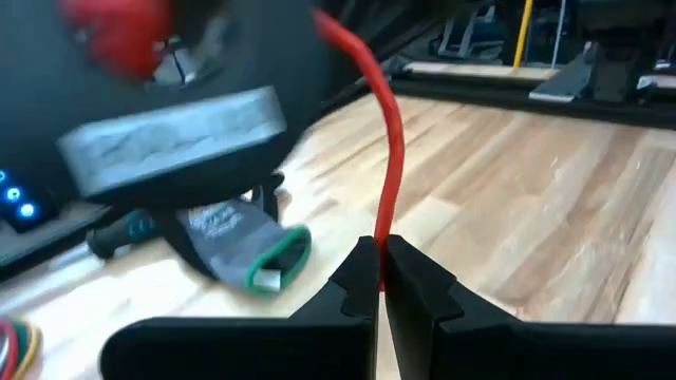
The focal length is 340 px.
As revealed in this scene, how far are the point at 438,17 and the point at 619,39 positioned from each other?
14.50 inches

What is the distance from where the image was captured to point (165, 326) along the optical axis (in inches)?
1.38

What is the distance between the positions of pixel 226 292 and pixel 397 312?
0.231 meters

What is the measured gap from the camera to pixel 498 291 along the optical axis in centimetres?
23.4

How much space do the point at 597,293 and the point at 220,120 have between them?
0.840 feet

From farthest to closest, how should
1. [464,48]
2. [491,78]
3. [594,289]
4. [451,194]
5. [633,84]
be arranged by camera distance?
[464,48] > [491,78] > [633,84] > [451,194] > [594,289]

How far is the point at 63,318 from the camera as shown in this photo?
28.8cm

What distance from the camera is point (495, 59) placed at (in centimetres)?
248.2

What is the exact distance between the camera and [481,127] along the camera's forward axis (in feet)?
1.449

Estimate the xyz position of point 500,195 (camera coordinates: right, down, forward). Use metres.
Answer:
(0.148, 0.002, 0.318)

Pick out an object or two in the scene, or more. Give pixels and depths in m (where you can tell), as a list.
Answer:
- thin red cord (391,158)
- grey-and-green glove (238,243): 0.309 m

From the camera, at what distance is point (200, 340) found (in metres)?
0.035

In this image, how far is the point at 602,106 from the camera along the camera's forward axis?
1.273 feet

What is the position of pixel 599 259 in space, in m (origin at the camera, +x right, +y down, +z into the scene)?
(0.183, 0.047, 0.240)

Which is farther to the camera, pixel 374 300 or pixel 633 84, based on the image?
pixel 633 84

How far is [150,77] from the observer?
5.3 cm

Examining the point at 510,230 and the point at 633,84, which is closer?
the point at 510,230

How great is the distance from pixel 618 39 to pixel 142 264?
54.0cm
